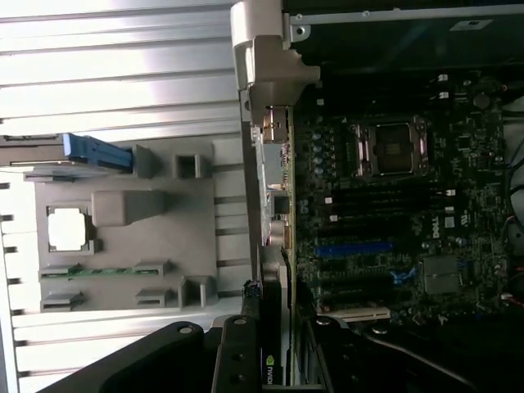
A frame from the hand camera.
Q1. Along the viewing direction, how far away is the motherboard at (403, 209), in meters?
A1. 0.391 m

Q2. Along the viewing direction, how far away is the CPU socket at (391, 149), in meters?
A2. 0.387 m

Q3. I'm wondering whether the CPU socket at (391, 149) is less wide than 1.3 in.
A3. no

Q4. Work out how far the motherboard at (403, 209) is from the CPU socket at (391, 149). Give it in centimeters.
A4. 7.4 cm

